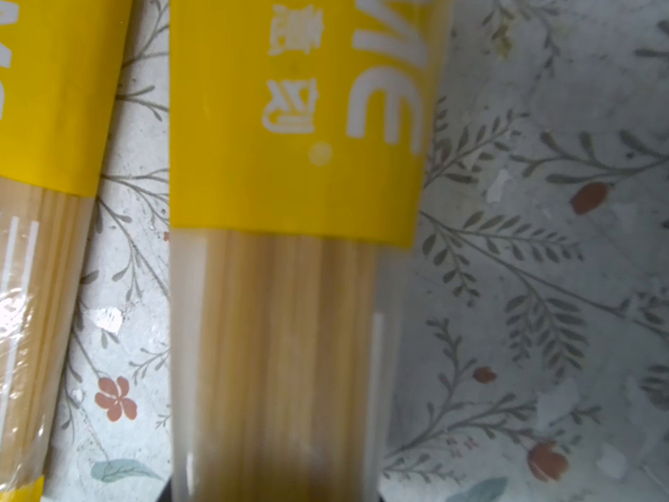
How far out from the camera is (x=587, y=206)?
0.116 metres

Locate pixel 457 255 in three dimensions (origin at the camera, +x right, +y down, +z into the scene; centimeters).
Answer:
(3.8, 0.1, 11.5)

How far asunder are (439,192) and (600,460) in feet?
0.311

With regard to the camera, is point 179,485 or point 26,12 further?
point 26,12

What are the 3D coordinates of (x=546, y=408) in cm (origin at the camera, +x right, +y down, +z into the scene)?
(6.6, 4.8, 11.9)

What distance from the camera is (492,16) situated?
0.111 metres

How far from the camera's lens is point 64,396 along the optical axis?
0.364 feet

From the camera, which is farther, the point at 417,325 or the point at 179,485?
the point at 417,325

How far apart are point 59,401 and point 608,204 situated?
20.5 centimetres

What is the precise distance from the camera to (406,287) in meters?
0.114

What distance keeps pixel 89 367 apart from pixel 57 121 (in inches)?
3.40

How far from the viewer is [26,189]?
0.085 m

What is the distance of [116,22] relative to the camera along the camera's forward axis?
0.301 feet

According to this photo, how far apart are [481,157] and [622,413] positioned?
0.087m

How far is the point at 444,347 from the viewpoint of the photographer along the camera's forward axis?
11.7 cm

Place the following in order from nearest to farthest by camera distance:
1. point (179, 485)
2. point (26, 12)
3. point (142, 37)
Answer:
point (179, 485)
point (26, 12)
point (142, 37)

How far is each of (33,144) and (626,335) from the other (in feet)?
0.631

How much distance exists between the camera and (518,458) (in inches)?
4.72

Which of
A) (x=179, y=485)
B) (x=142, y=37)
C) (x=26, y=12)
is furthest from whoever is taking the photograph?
(x=142, y=37)

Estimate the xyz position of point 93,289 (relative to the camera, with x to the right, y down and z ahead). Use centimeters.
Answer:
(-9.3, 1.4, 10.9)

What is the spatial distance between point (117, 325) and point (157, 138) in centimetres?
6.9

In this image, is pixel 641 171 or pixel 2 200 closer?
pixel 2 200

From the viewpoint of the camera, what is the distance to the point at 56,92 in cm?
8.4
